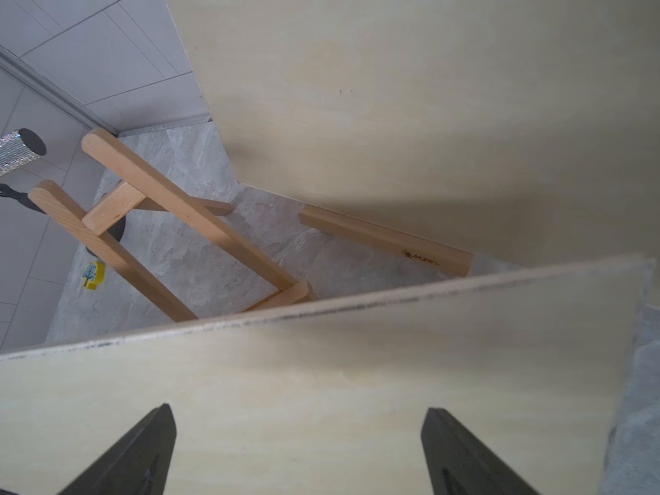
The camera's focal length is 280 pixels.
How far into the scene is the point at <437, 420>, counting from the camera?
A) 5.0 centimeters
B) 15.8 centimeters
C) 2.8 centimeters
D) 8.8 centimeters
=> D
What's the distance between the point at <437, 420> and the point at <267, 444>?
A) 11.3 centimeters
B) 5.9 centimeters
=> A
For my depth test, please say which of the point at <123, 416> and the point at <237, 165> is the farther object.
A) the point at <123, 416>
B) the point at <237, 165>
=> B
Is the point at <116, 142> located more distant from the camera compared to the point at <626, 66>?
A) No
B) Yes
=> B
What distance is the point at <267, 444> from the camera at?
A) 23.3 centimeters
B) 15.5 centimeters
=> B
how far apart the point at <116, 142> and the point at <237, 165>
A) 37.5 centimeters
B) 17.1 centimeters
=> B
Depth reading at the point at <181, 285>?
A) 45.8 centimeters
B) 21.5 centimeters
=> A
